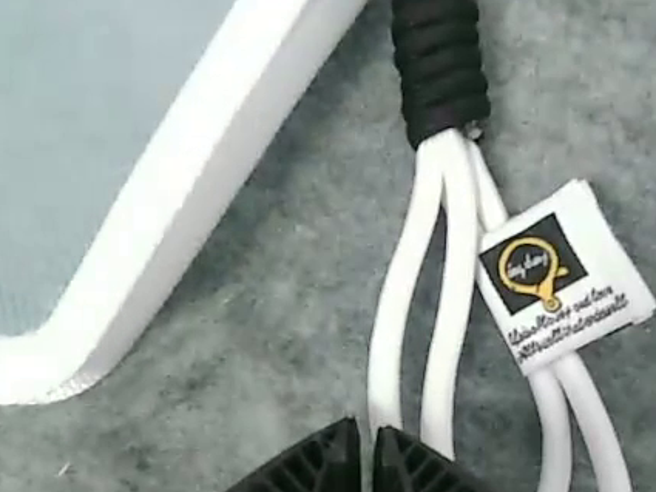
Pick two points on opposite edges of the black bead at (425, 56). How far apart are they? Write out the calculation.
Actual size: about 2.0 cm
Endpoints: (394, 61), (481, 50)
Apparent size = sqrt((481 - 394)^2 + (61 - 50)^2) = 88 px
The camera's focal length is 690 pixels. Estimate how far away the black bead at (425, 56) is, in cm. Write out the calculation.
Depth = focal length * actual size / apparent size = 690 * 2.0 / 88 = 15.7 cm
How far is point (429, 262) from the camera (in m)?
0.17
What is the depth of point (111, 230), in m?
0.15
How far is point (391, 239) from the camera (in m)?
0.17
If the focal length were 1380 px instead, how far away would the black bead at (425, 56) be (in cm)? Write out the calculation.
Depth = focal length * actual size / apparent size = 1380 * 2.0 / 88 = 31.4 cm
